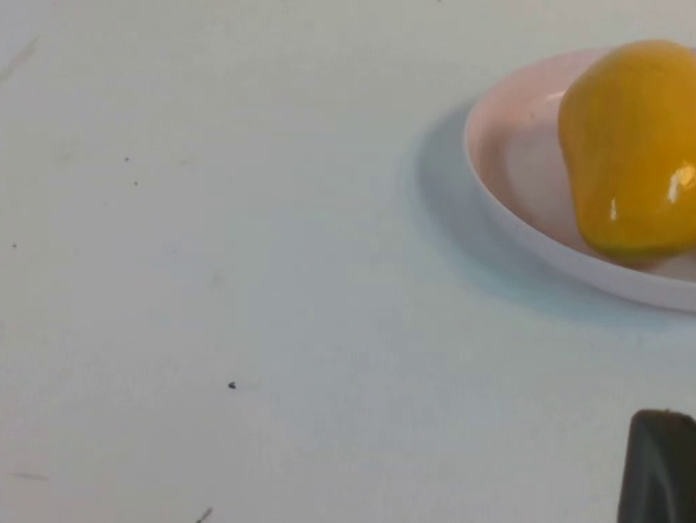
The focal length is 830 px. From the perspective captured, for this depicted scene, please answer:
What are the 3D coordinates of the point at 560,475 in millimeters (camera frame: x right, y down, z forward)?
(64, 64, 247)

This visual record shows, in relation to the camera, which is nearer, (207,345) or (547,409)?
(547,409)

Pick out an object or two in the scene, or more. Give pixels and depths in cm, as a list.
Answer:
- pink plate [491, 162]: 37.2 cm
- fruit [649, 148]: 28.9 cm

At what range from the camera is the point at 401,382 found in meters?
0.28

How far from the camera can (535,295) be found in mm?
309

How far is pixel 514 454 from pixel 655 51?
172 mm

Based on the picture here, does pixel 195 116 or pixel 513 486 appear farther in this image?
pixel 195 116

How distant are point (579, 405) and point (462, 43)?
0.870 ft

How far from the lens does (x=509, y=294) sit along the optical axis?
1.017ft

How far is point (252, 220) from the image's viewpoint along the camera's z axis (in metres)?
0.35

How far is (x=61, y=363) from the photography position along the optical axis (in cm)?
29.3

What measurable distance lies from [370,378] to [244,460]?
51 millimetres

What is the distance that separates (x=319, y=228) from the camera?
1.136ft

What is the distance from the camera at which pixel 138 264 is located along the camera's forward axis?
13.11 inches

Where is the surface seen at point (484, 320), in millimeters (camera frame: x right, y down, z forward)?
(49, 22, 300)

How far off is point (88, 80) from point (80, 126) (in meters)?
0.05

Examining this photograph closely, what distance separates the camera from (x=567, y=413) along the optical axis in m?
0.27

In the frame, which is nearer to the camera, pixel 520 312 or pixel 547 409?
pixel 547 409
